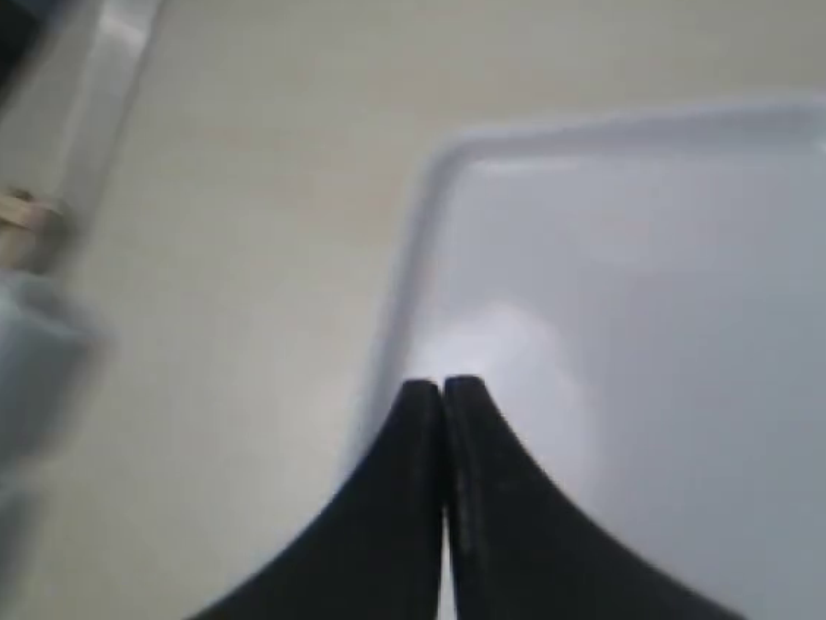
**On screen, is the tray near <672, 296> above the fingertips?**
Yes

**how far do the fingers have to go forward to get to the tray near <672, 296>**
0.14 m

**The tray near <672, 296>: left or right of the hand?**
Right

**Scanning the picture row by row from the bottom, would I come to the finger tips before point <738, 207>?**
Yes

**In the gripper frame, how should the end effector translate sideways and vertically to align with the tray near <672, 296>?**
Right 0.09 m, down 0.04 m

